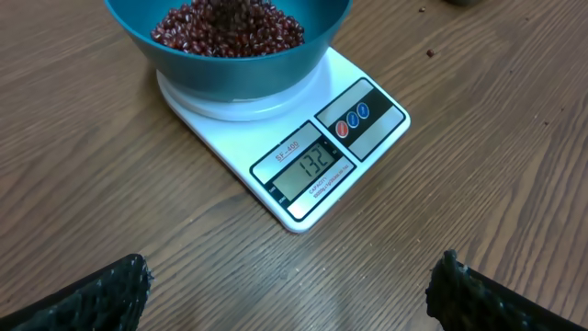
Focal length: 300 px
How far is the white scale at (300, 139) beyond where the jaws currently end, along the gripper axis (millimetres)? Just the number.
155
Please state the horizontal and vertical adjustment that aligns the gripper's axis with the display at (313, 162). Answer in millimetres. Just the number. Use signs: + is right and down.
(15, 28)
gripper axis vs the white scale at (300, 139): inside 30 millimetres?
Yes.
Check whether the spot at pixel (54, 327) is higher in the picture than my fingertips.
No.
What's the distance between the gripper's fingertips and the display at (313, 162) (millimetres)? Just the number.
145
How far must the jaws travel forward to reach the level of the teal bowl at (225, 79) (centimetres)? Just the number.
11.7
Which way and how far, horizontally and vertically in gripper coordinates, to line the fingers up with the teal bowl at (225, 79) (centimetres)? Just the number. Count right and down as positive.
(-4.2, -3.9)
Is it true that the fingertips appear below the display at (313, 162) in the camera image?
Yes.
